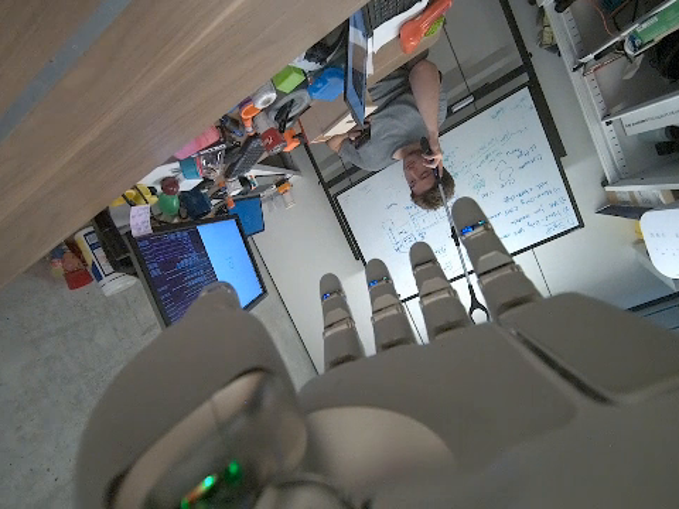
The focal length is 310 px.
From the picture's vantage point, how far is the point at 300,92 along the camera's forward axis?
0.815 metres

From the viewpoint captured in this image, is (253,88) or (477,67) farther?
(477,67)

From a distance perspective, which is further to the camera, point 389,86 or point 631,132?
point 631,132

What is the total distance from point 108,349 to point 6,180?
3.051ft

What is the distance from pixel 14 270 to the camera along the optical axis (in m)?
0.658

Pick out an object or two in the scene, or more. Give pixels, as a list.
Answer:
- green light (211, 480)

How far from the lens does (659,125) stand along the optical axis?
1610 mm

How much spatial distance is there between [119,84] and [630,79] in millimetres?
2345

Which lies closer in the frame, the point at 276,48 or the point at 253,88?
the point at 276,48

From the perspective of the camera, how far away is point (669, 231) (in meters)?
1.456

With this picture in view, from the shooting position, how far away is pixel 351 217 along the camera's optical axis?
2075 millimetres

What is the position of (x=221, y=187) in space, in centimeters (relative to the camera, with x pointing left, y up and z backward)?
(50.6, 26.1, -131.4)

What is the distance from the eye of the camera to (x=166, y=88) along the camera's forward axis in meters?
0.400

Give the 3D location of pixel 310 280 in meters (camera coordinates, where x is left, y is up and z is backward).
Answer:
(0.241, -0.198, -2.508)

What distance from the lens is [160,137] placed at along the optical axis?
1.628ft

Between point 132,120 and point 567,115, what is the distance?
232.5cm

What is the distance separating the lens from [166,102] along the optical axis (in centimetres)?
42.6

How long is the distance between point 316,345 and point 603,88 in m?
2.336
